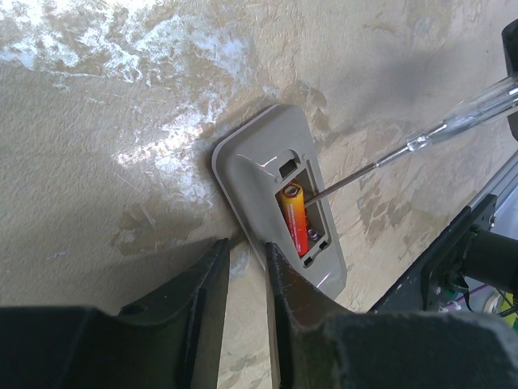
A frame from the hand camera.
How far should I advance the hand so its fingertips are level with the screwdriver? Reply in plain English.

That'd be 3.1 centimetres.

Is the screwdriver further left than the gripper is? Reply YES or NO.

NO

